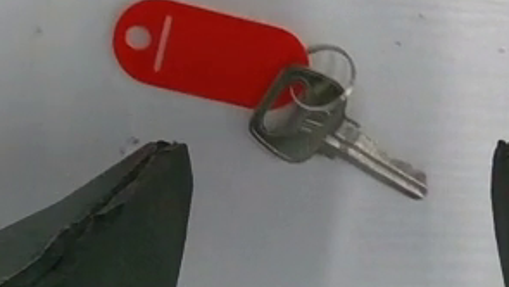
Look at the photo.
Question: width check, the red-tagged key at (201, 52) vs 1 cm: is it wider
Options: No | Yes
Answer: Yes

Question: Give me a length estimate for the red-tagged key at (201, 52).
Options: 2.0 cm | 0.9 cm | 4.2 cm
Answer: 4.2 cm

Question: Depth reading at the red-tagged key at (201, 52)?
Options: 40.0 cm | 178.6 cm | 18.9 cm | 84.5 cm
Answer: 18.9 cm

